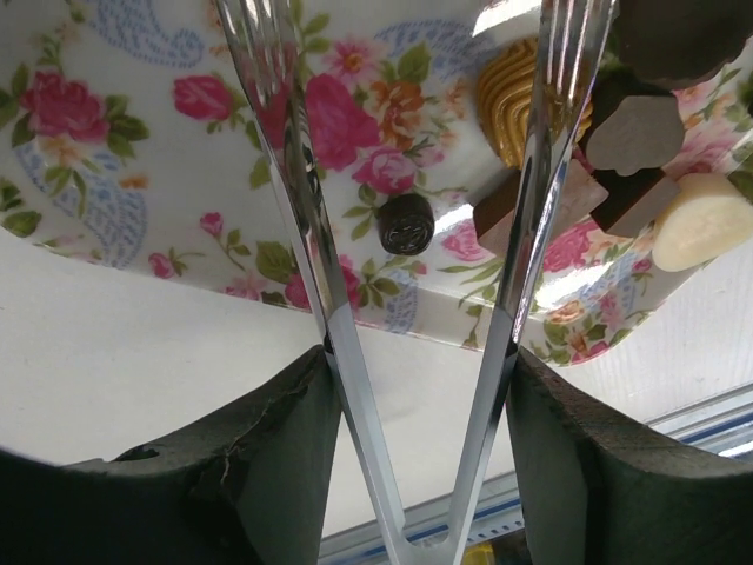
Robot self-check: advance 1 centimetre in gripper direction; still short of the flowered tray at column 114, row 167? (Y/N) Y
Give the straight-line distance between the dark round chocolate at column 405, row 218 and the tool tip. 3.9 centimetres
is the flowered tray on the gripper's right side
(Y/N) N
